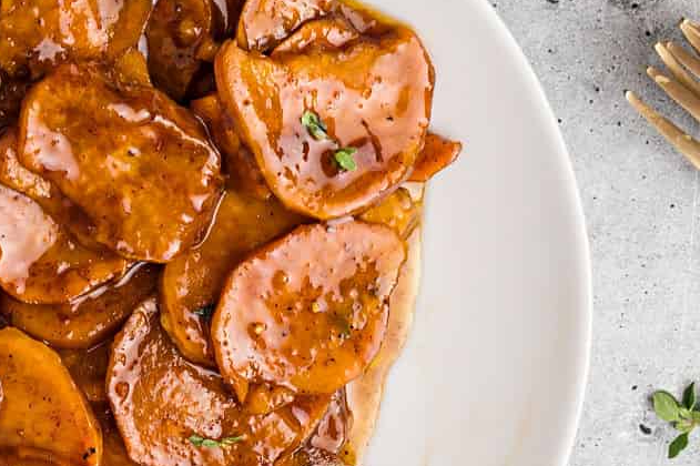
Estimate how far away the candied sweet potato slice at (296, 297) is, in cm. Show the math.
Endpoints: (214, 312), (389, 312)
Actual span ≈ 4.5 cm
Apparent span = 389 - 214 = 175 px
Focal length ≈ 3690 px
Distance from the camera = focal length * actual span / apparent span = 3690 * 4.5 / 175 = 94.9 cm
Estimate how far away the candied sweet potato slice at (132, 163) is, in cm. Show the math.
Endpoints: (45, 76), (200, 239)
Actual span ≈ 5.7 cm
Apparent span = sqrt((200 - 45)^2 + (239 - 76)^2) = 225 px
Distance from the camera = focal length * actual span / apparent span = 3690 * 5.7 / 225 = 93.5 cm
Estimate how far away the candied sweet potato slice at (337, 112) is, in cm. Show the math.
Endpoints: (217, 88), (433, 88)
Actual span ≈ 5.5 cm
Apparent span = 433 - 217 = 216 px
Distance from the camera = focal length * actual span / apparent span = 3690 * 5.5 / 216 = 94.0 cm
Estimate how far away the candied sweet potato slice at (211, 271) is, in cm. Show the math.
Endpoints: (270, 196), (177, 347)
Actual span ≈ 4.6 cm
Apparent span = sqrt((270 - 177)^2 + (347 - 196)^2) = 177 px
Distance from the camera = focal length * actual span / apparent span = 3690 * 4.6 / 177 = 95.9 cm
